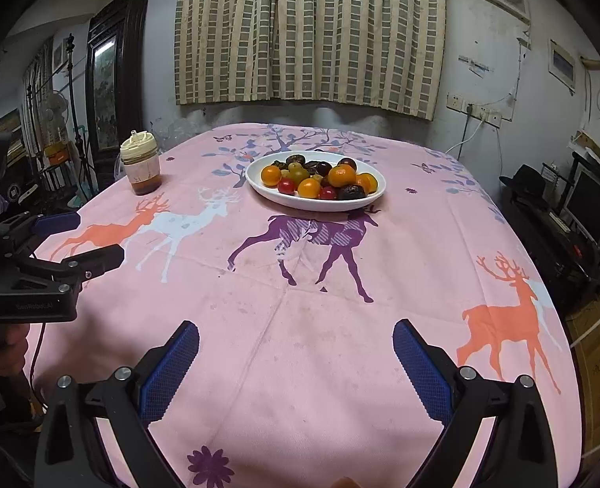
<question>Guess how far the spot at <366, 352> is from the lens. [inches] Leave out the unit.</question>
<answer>7.6</answer>
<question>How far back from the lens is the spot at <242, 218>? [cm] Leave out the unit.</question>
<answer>35.6</answer>
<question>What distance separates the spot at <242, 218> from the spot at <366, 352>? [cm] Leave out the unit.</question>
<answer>25.5</answer>
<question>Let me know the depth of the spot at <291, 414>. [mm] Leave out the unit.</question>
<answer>148</answer>
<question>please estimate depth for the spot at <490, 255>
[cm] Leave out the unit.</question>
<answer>29.6</answer>
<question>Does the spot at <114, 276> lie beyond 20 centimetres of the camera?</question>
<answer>Yes</answer>
